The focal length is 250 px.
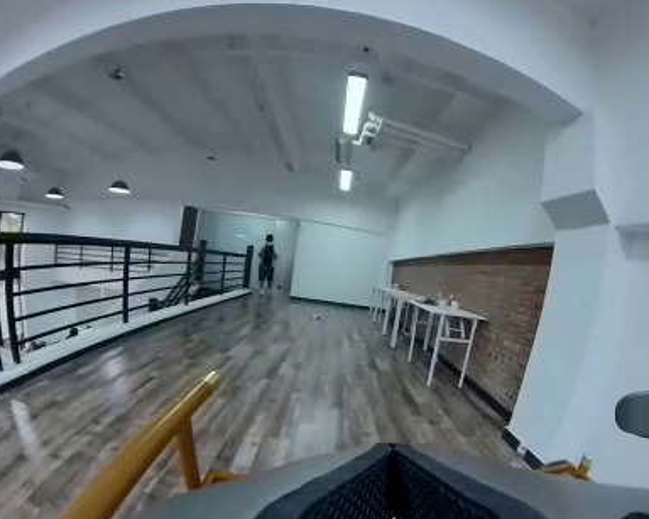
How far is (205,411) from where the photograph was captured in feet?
4.670

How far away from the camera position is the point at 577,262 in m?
1.002

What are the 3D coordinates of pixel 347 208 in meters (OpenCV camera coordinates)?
(0.479, -1.120, 5.754)

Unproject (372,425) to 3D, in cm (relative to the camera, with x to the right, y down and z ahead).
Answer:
(27.1, 105.0, 139.4)

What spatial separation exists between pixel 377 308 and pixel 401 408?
3608mm

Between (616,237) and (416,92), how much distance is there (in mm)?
2584

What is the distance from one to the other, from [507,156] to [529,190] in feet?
1.900

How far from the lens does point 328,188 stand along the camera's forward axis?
5.763 m

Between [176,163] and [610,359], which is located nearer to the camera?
[610,359]

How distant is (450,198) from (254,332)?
3152mm

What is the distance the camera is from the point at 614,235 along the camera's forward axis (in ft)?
2.675

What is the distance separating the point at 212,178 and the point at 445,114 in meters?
4.729

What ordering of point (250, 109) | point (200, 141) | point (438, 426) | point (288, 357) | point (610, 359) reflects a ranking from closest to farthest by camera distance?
point (610, 359), point (438, 426), point (288, 357), point (250, 109), point (200, 141)

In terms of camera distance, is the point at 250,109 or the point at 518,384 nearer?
the point at 518,384

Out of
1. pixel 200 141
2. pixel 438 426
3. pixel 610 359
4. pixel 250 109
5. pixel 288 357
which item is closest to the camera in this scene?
pixel 610 359

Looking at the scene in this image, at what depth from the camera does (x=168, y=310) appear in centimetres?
365.0

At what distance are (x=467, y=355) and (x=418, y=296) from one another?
70.11 inches

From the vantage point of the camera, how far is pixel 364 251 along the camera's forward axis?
572.4 centimetres

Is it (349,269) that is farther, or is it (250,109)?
(349,269)

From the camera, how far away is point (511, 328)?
1.674 meters

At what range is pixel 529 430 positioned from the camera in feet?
3.176

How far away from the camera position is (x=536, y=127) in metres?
1.654

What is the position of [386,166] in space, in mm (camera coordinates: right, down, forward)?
(1087, -1771, 4752)
